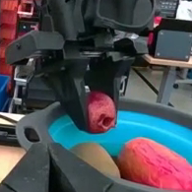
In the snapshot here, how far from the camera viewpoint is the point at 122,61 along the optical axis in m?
0.378

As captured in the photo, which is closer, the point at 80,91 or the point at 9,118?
the point at 80,91

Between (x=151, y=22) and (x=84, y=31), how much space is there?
0.066 meters

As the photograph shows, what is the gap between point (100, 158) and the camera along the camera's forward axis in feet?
1.130

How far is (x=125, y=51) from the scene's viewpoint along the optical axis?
0.390 metres

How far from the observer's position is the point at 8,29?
100.85 inches

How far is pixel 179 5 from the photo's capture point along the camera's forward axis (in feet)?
12.774

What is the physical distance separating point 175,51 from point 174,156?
2040mm

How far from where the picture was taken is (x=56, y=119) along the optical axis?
0.354 m

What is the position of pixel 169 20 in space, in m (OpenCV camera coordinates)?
(0.454, -0.490, 2.258)

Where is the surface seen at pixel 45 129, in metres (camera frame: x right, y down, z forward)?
(-0.048, 0.032, 0.305)

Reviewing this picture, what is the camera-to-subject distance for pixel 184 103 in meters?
3.725

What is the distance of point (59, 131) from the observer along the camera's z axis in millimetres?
353

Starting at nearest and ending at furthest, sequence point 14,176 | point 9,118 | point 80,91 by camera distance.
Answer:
point 14,176, point 80,91, point 9,118

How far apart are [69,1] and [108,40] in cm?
5.9

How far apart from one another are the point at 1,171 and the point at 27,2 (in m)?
2.005

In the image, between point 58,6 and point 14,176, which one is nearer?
point 14,176
